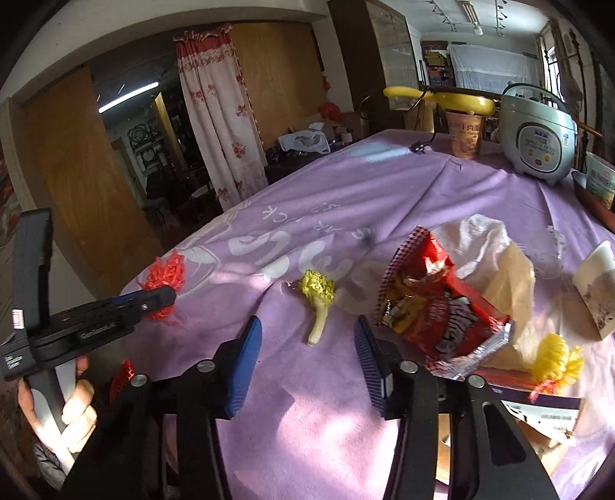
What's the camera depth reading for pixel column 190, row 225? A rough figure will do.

2903 millimeters.

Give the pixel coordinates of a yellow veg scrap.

column 317, row 296

